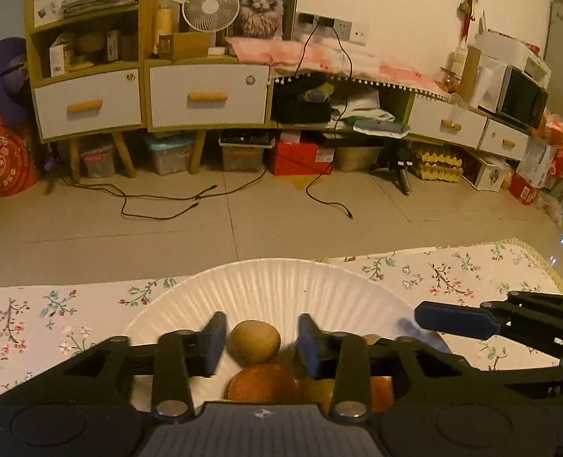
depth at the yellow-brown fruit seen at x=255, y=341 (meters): 0.156
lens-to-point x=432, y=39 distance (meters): 1.062
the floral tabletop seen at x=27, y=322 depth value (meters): 0.164
